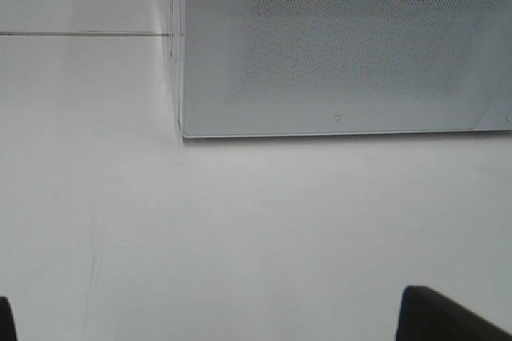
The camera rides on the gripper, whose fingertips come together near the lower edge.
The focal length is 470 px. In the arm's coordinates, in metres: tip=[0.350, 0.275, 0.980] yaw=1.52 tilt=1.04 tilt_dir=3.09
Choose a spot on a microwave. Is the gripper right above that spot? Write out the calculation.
Microwave: pixel (339, 67)
Where the gripper would land: below the image
Offset right in the image: about 0.141 m
Offset up in the image: about 0.384 m
Image right, in the arm's axes = (cos(yaw), sin(yaw)) = (cos(1.52), sin(1.52)) = (0.051, 0.999)
Image up, in the arm's axes = (-sin(yaw), cos(yaw)) = (-0.999, 0.051)
Move = offset right * image right + offset up * image up = 0.141 * (0.051, 0.999) + 0.384 * (-0.999, 0.051) = (-0.376, 0.160) m
Target = tip + move = (0.350, 0.275) + (-0.376, 0.160) = (-0.026, 0.435) m
Distance to move = sqrt((-0.376)^2 + 0.160^2) = 0.409 m
Lined up (within 0.02 m)? 0.409 >= 0.02, so no
